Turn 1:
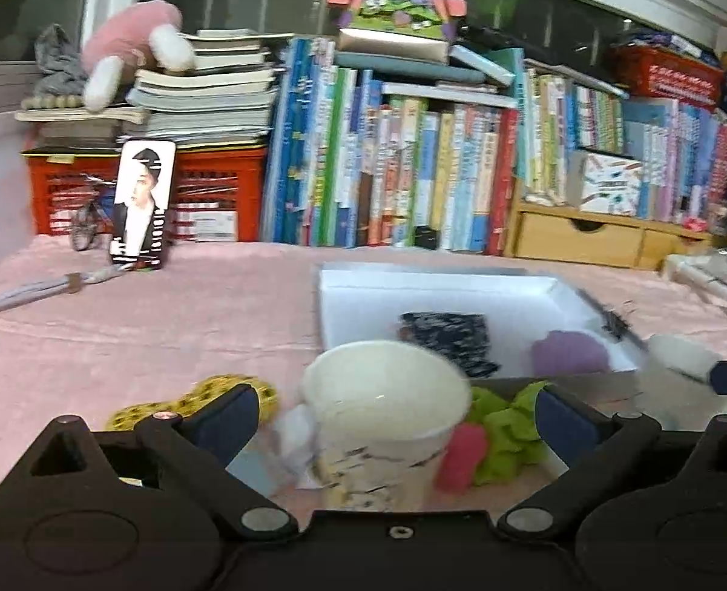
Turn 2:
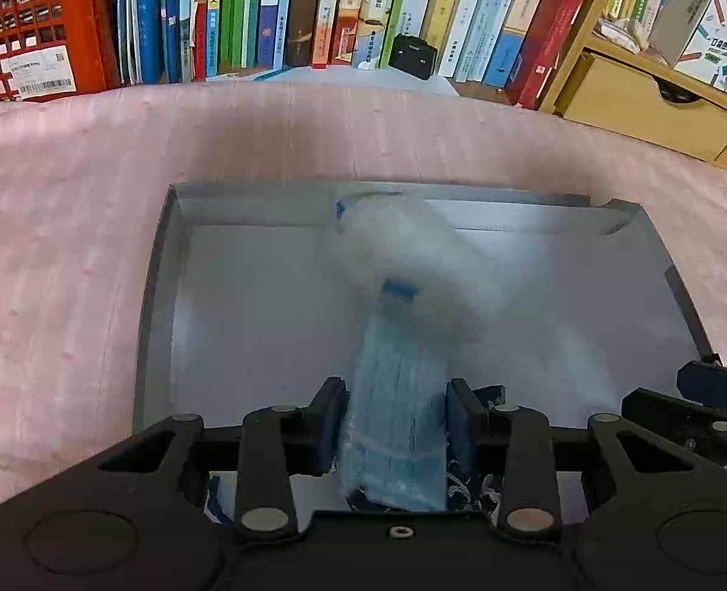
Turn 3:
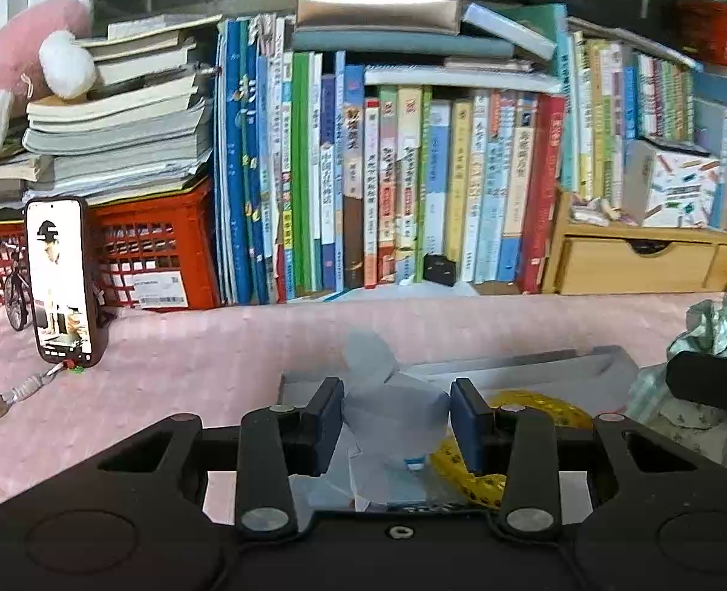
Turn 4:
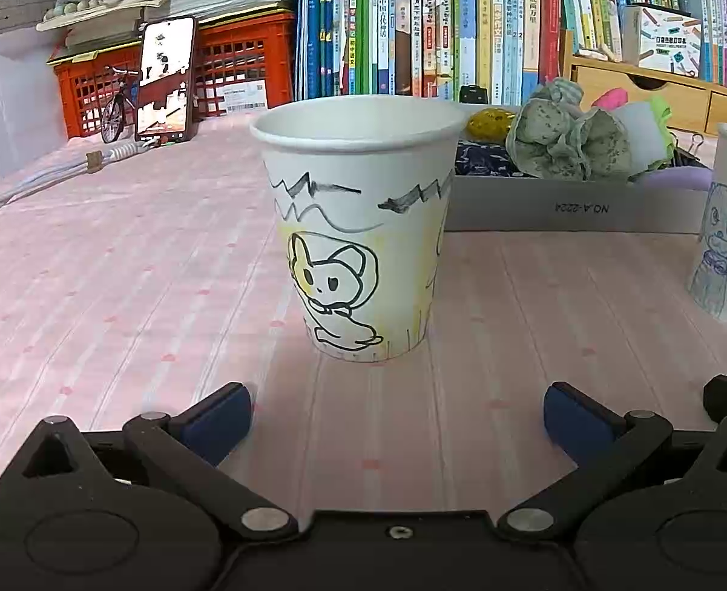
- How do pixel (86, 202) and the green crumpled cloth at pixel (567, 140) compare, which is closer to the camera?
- the green crumpled cloth at pixel (567, 140)
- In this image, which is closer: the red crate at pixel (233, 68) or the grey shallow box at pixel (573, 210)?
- the grey shallow box
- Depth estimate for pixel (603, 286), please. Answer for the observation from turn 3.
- around 0.485 metres
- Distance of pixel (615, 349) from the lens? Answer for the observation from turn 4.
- around 0.170 metres
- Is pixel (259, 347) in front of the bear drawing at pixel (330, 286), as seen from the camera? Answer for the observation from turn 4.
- no
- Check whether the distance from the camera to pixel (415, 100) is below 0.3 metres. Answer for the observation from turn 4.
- yes
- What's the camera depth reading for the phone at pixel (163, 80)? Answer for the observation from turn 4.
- around 0.475 metres
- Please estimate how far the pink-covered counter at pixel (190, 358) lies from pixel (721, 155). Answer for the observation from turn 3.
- around 0.665 metres
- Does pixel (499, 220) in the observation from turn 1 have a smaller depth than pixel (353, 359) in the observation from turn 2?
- no
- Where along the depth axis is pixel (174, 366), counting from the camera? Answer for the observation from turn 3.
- around 0.394 metres
